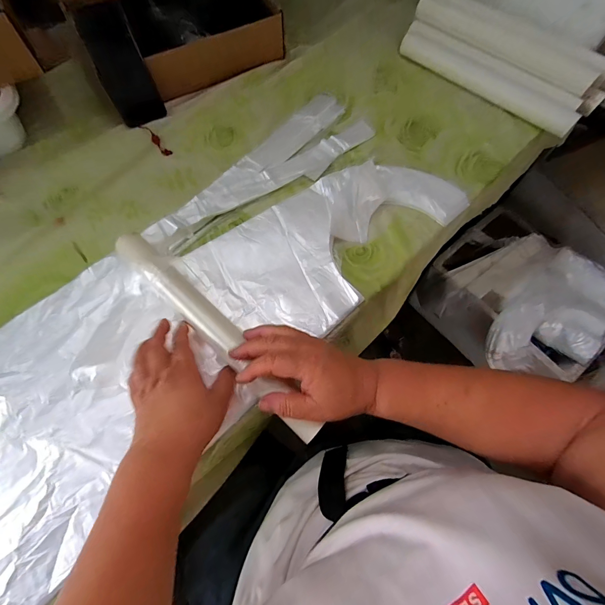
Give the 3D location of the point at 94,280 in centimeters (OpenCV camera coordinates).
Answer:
(-29.9, -3.2, 44.8)

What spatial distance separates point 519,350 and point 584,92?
560 millimetres

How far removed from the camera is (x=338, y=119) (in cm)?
58.2

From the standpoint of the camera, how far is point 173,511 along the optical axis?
0.910 feet

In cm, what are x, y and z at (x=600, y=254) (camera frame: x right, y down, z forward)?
(82.5, -13.4, 86.6)

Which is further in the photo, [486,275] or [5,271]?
[486,275]

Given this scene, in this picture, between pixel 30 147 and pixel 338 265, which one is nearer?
pixel 338 265

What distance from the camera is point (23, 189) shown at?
0.52 m

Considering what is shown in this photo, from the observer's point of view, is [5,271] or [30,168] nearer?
[5,271]

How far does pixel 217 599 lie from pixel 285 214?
516 millimetres

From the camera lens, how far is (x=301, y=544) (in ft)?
1.03

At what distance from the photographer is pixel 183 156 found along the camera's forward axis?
1.815 feet

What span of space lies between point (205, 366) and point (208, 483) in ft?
0.59

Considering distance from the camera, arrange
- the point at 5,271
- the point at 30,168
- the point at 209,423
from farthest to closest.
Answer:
the point at 30,168 → the point at 5,271 → the point at 209,423

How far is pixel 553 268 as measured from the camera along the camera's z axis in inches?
33.87

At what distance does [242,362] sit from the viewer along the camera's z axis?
0.37m

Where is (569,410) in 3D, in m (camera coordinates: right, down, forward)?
(0.240, 0.097, 0.281)

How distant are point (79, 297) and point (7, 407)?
0.15 metres

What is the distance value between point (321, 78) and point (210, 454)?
2.249ft

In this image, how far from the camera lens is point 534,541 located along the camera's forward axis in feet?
0.62

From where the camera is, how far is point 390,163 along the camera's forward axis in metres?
0.55

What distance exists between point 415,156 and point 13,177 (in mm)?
691

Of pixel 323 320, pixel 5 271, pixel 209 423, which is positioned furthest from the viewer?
pixel 5 271
